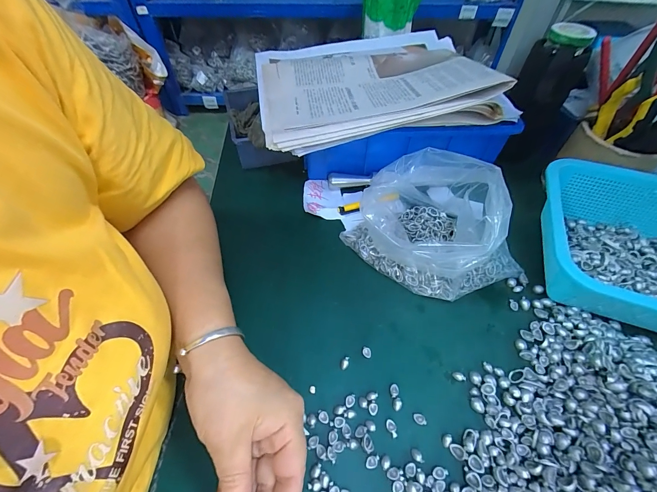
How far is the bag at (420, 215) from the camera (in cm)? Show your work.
Edge pixels: (339, 234), (507, 233)
Physical size ≈ 18.2 cm
Apparent size = √((507 - 339)² + (234 - 233)²) = 168 px
Focal length ≈ 300 px
Depth = focal length · physical size / apparent size = 300 · 18.2 / 168 = 32.5 cm
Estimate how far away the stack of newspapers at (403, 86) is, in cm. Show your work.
Edge pixels: (260, 113), (516, 80)
Physical size ≈ 34.4 cm
Apparent size = √((516 - 260)² + (113 - 80)²) = 258 px
Depth = focal length · physical size / apparent size = 300 · 34.4 / 258 = 40.0 cm
